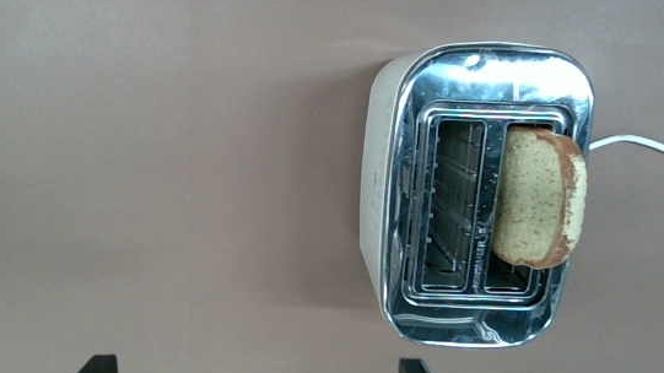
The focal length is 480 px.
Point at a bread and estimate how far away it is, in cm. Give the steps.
Location: (536, 200)
Endpoints: (532, 267), (552, 130)
Size in the image = sqrt((552 - 532)**2 + (267 - 130)**2) = 138 px
Physical size ~ 10.3 cm
Depth = focal length * physical size / size in the image = 480 * 10.3 / 138 = 35.8 cm
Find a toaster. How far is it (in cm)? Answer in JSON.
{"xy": [487, 84], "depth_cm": 35.0}
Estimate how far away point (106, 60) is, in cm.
52.5
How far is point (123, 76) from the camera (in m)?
0.529
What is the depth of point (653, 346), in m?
0.598
